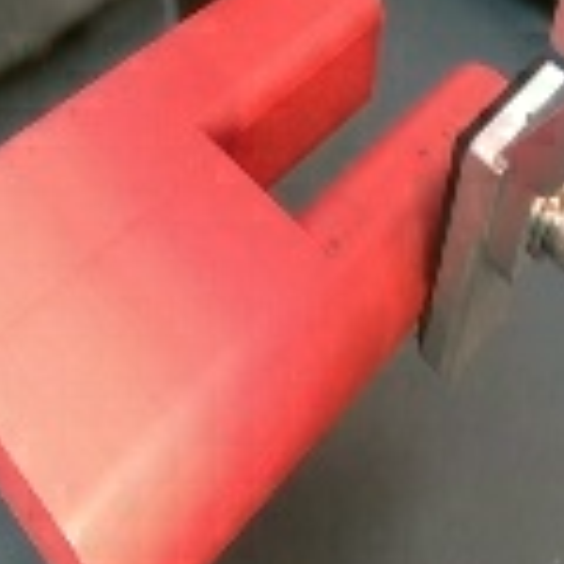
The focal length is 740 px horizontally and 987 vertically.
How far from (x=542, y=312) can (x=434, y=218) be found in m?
0.071

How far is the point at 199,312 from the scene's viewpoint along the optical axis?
11.8 cm

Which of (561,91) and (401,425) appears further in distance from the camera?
(401,425)

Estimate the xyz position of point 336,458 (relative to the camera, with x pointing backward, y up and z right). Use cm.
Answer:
(-17.0, -3.1, 1.3)

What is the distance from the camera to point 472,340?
142mm

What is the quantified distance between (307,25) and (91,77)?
0.094 meters

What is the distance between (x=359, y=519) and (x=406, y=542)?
11mm

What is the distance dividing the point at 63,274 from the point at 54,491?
31 mm

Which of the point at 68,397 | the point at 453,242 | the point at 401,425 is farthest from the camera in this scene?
the point at 401,425

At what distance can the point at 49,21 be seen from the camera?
0.227 metres

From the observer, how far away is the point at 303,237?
0.130m

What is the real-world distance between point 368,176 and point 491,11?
0.145 m

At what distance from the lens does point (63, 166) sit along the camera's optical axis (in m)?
0.134

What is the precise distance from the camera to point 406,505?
0.165m

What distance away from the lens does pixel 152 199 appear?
131mm

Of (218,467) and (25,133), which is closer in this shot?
(218,467)

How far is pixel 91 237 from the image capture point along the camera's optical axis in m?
0.125

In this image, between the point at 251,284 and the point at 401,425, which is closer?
the point at 251,284

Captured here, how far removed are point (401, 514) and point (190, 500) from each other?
0.071 meters

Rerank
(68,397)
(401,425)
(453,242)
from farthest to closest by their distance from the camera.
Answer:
(401,425), (453,242), (68,397)

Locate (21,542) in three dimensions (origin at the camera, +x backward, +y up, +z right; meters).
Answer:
(-0.155, -0.042, -0.056)

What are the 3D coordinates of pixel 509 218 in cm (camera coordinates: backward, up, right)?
(-12.2, 0.8, 3.7)

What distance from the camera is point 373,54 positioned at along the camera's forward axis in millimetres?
179
